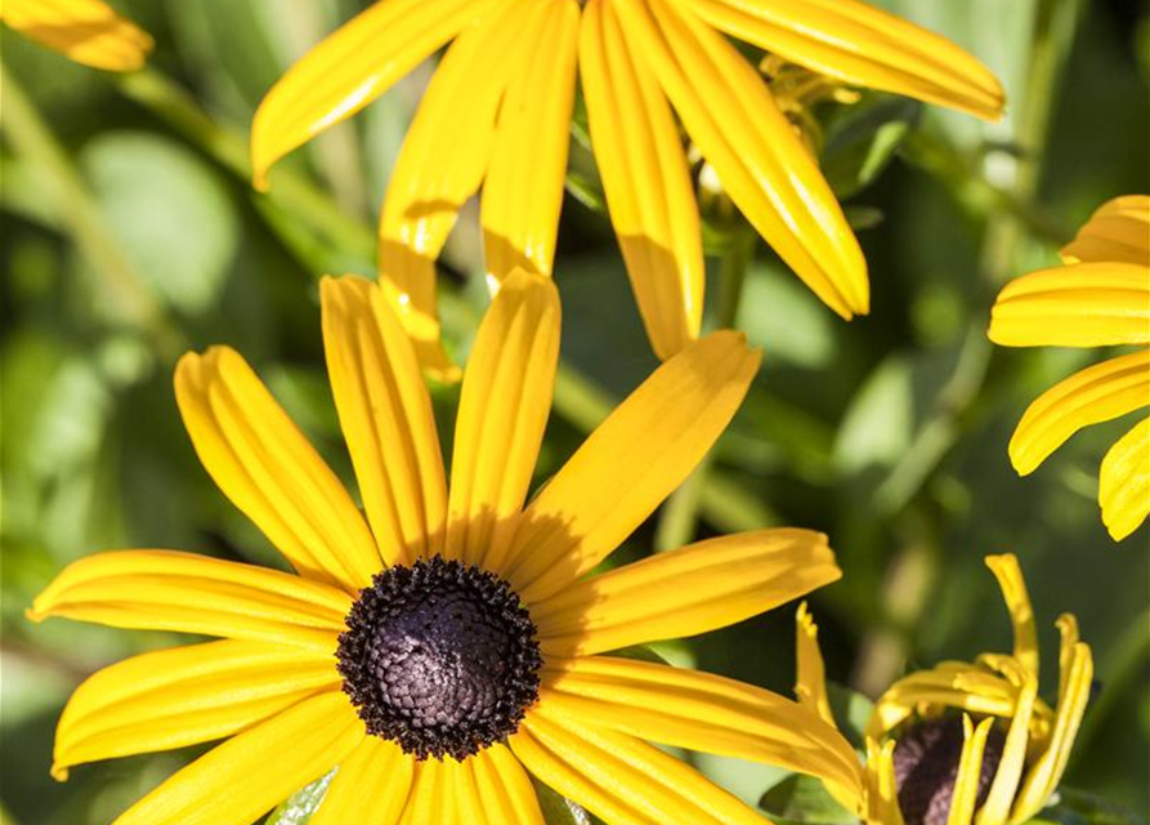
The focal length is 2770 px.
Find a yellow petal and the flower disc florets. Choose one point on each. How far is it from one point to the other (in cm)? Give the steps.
Yellow petal: pixel (697, 713), depth ≈ 21.4 cm
Flower disc florets: pixel (441, 659), depth ≈ 21.7 cm
Offset in the image plane ≈ 2.0 cm
Depth offset = 21.7 - 21.4 = 0.3 cm
Total distance = √(offset in the image plane² + depth offset²) = √(2.0² + 0.3²) = 2.0 cm
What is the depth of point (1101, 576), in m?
0.283
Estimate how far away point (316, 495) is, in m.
0.224
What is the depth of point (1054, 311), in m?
0.218
